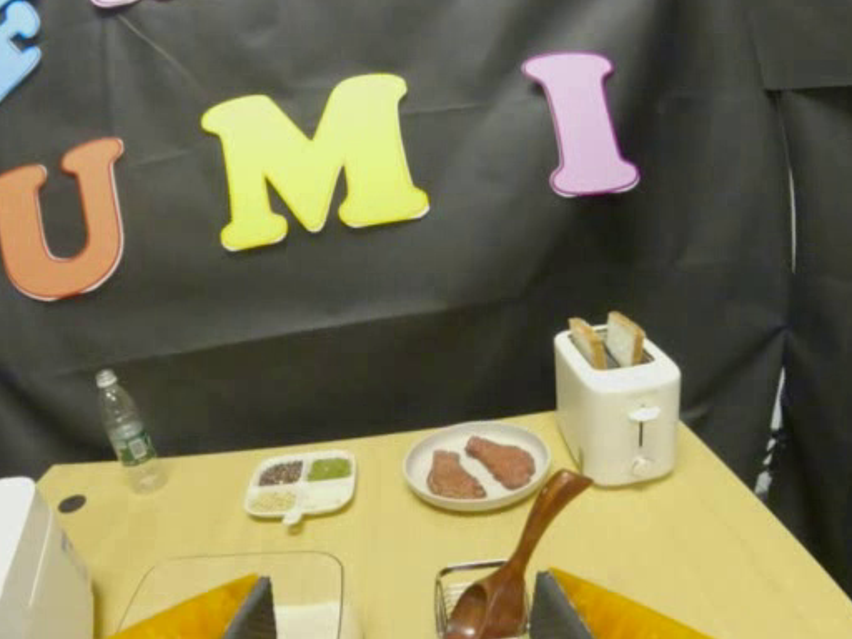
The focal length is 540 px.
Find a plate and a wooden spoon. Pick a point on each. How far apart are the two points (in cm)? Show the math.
Plate: pixel (508, 435), depth ≈ 78.9 cm
Wooden spoon: pixel (486, 613), depth ≈ 38.4 cm
Difference in the image plane ≈ 15.0 cm
Depth difference = 78.9 - 38.4 = 40.5 cm
Straight-line distance = sqrt(difference in the image plane^2 + depth difference^2) = sqrt(15.0^2 + 40.5^2) = 43.2 cm
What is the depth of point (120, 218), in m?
0.820
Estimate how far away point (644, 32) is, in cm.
73.5
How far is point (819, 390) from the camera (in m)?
0.849
